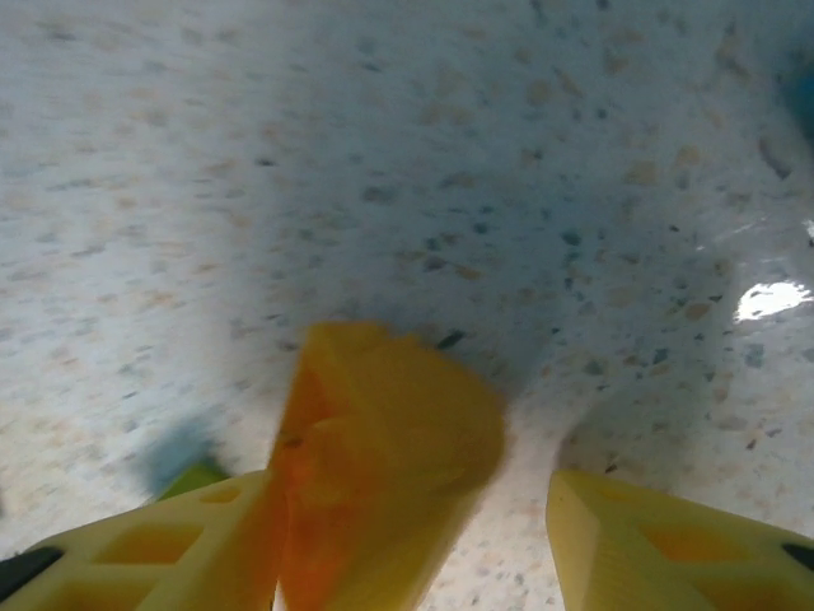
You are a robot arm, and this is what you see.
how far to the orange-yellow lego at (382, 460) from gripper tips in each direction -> left: 0.005m, then up: 0.021m, then back: 0.014m
